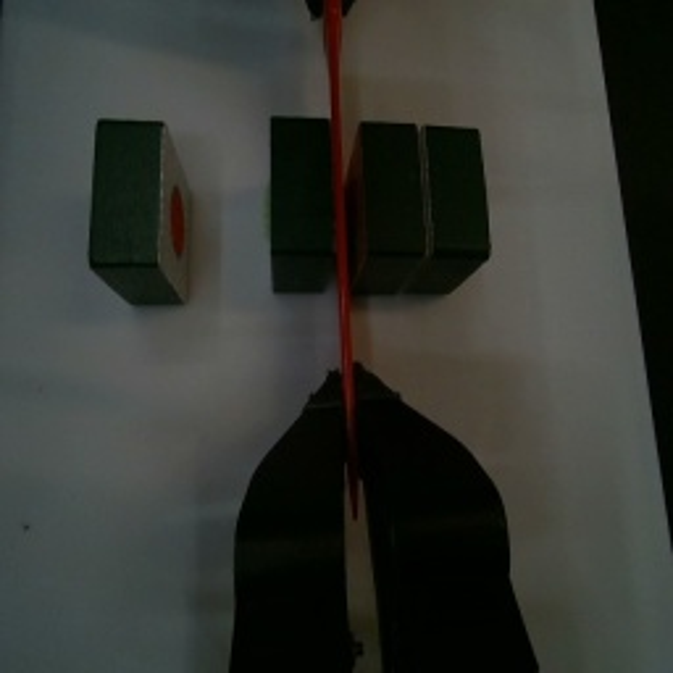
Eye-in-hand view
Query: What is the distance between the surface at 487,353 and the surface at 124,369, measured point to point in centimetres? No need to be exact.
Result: Around 13 cm.
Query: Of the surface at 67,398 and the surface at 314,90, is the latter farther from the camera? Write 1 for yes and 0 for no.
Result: 1
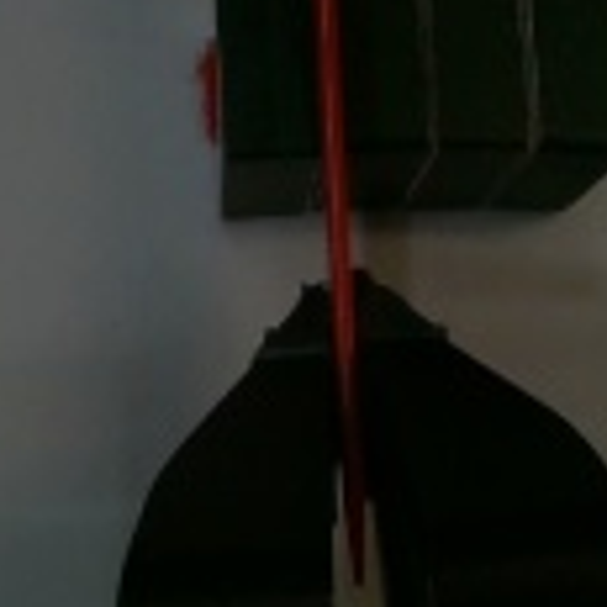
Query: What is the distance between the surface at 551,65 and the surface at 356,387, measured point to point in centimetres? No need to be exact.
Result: Around 8 cm.
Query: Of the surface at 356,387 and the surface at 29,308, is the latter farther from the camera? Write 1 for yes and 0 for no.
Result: 1
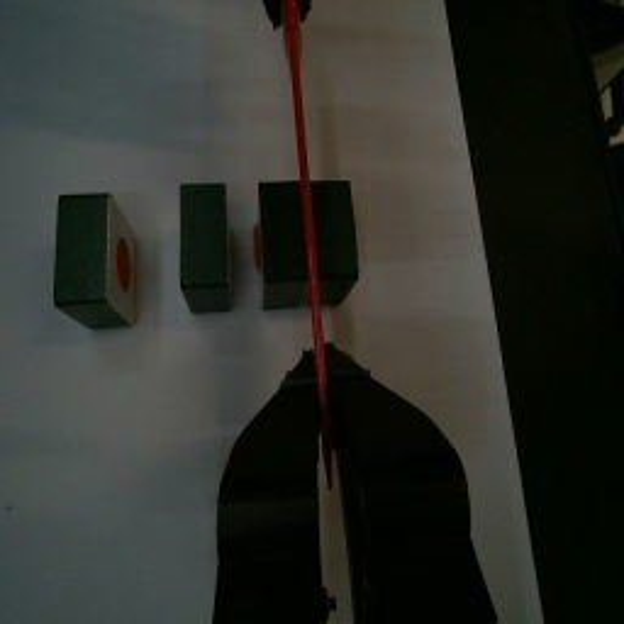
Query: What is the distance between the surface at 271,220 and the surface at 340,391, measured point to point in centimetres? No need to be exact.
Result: Around 7 cm.
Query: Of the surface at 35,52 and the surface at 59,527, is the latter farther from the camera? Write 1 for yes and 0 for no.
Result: 0
